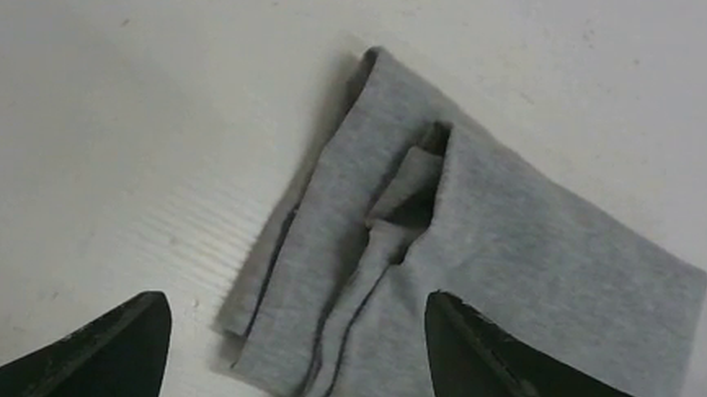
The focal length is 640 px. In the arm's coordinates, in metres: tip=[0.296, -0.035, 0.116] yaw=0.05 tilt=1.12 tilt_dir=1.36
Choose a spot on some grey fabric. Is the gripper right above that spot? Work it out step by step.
Grey fabric: pixel (415, 206)
Going straight down, the gripper lands at: (171, 322)
Error right in the picture ~ 0.096 m
Error up in the picture ~ 0.049 m
Picture right, in the arm's axes = (cos(yaw), sin(yaw)) = (cos(0.05), sin(0.05)) = (0.999, 0.050)
Picture up, in the arm's axes = (-sin(yaw), cos(yaw)) = (-0.050, 0.999)
Move = error right * picture right + error up * picture up = 0.096 * (0.999, 0.050) + 0.049 * (-0.050, 0.999) = (0.093, 0.054) m
Target = tip + move = (0.296, -0.035) + (0.093, 0.054) = (0.389, 0.019) m
Distance to move = sqrt(0.093**2 + 0.054**2) = 0.108 m
Lined up (within 0.02 m)? 0.108 >= 0.02, so no
